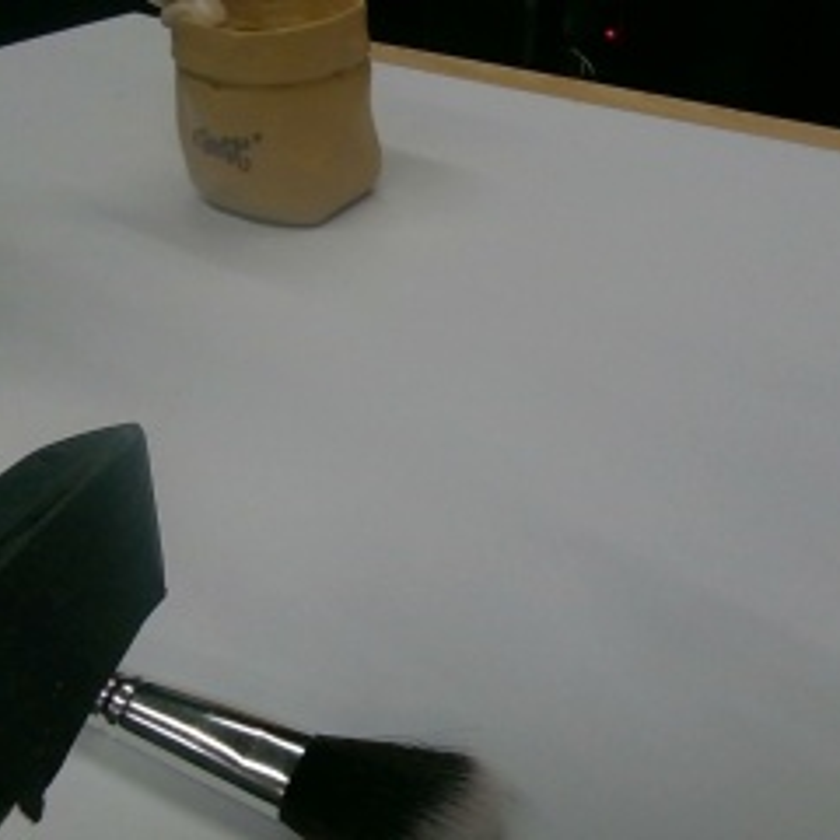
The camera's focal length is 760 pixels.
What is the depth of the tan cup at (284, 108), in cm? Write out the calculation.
Actual span: about 7.8 cm
Edge pixels: (178, 119), (369, 100)
Span in pixels = sqrt((369 - 178)^2 + (119 - 100)^2) = 192 px
Depth = focal length * actual span / span in pixels = 760 * 7.8 / 192 = 30.9 cm
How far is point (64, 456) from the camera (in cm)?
7.7
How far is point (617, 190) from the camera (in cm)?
34.2
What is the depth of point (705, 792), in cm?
14.1
